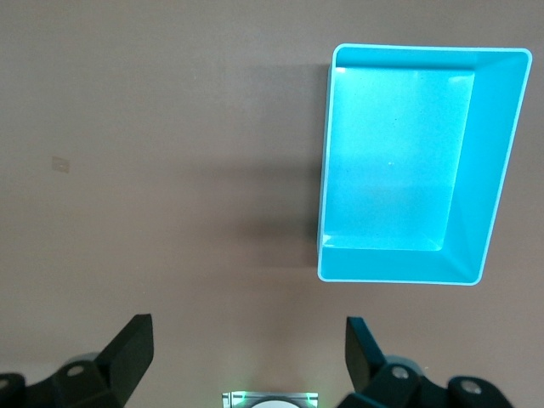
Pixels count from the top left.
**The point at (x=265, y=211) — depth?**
About 55.7 cm.

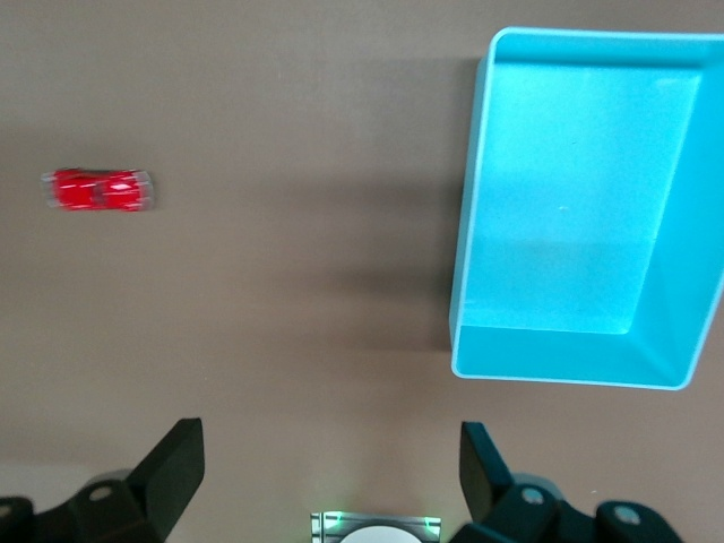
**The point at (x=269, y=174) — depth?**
About 48.8 cm.

